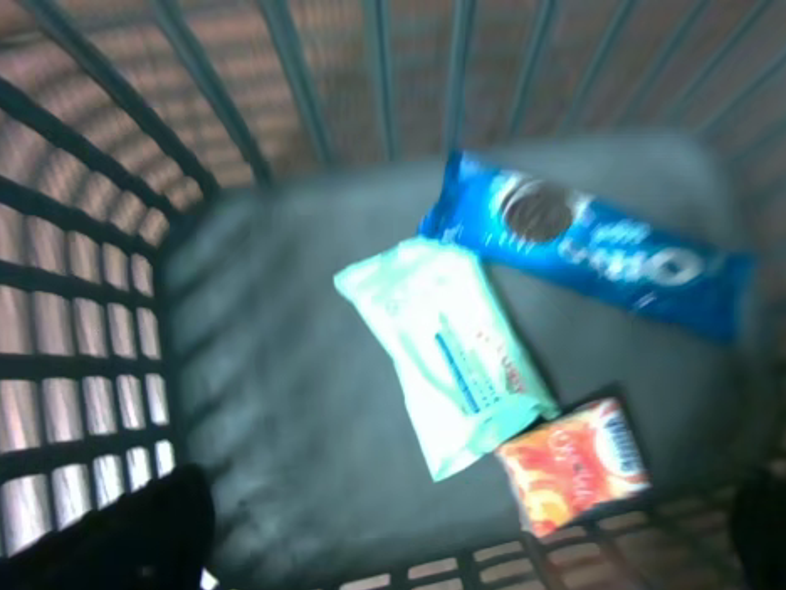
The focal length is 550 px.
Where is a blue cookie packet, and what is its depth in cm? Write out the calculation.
Location: (534, 226)
Endpoints: (442, 193), (741, 300)
Apparent span = sqrt((741 - 442)^2 + (300 - 193)^2) = 318 px
True span: about 19.5 cm
Distance = focal length * true span / apparent span = 550 * 19.5 / 318 = 33.7 cm
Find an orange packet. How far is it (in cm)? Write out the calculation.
Location: (575, 469)
Endpoints: (516, 492), (632, 440)
Apparent span = sqrt((632 - 516)^2 + (492 - 440)^2) = 127 px
True span: about 7.2 cm
Distance = focal length * true span / apparent span = 550 * 7.2 / 127 = 31.2 cm
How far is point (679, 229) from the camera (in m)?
0.35
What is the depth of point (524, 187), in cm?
33.0
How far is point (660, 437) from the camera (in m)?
0.33
